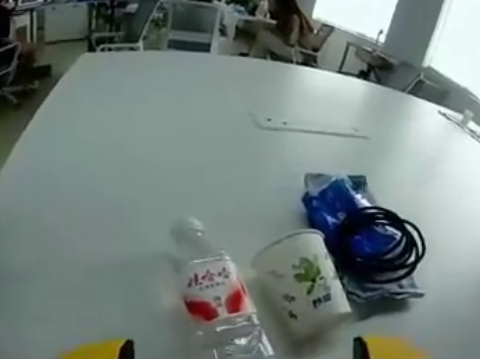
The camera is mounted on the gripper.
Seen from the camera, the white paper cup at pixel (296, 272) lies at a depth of 23 centimeters.
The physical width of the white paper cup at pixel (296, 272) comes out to 6 centimeters.
